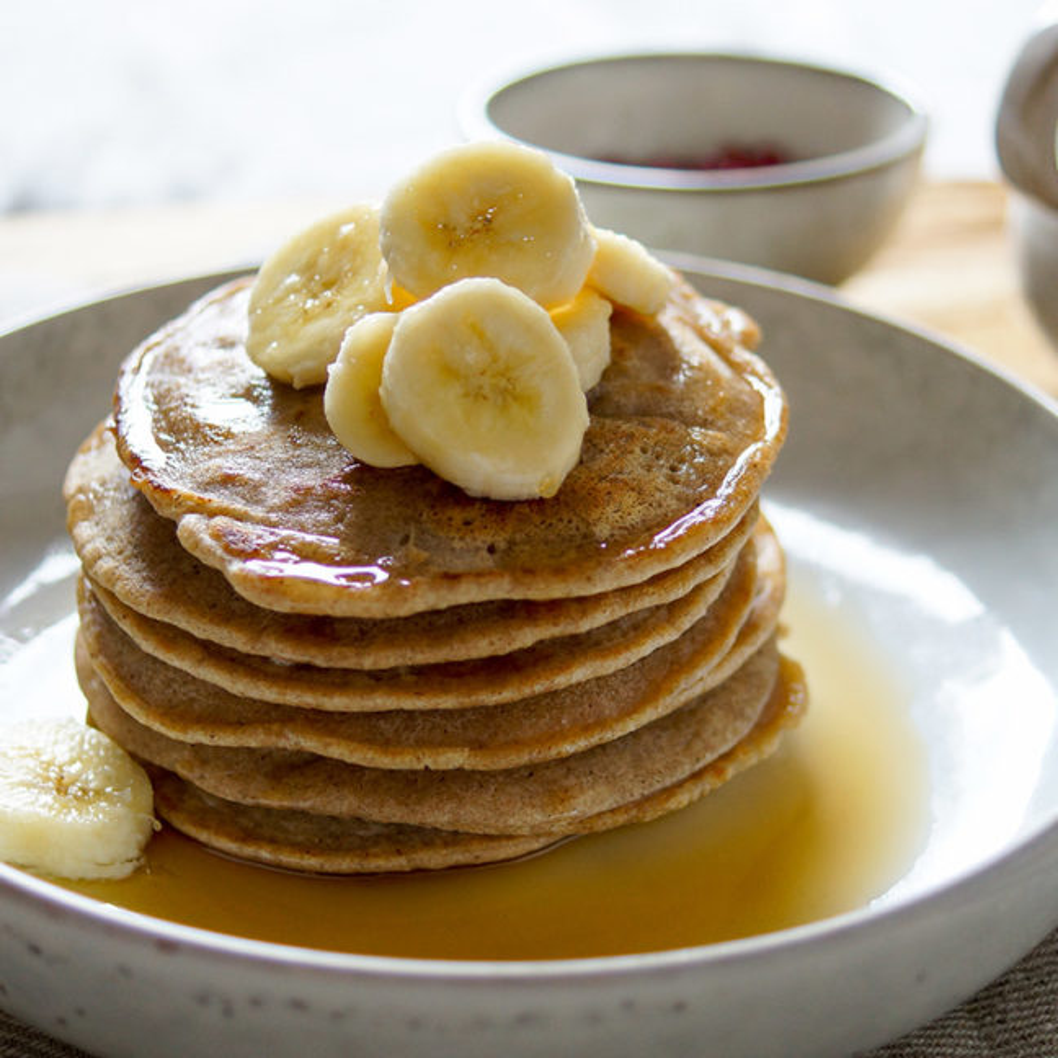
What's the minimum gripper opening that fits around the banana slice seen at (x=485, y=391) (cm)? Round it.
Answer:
3 centimeters
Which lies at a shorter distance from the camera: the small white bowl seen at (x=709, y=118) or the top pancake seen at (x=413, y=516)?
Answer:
The top pancake
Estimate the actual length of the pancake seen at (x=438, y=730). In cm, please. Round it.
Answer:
10 centimeters
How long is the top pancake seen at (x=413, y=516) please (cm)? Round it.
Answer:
9 centimeters
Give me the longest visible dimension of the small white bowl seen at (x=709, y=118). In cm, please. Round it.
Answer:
11 centimeters
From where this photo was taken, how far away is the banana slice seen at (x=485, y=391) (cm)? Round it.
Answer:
31 centimeters
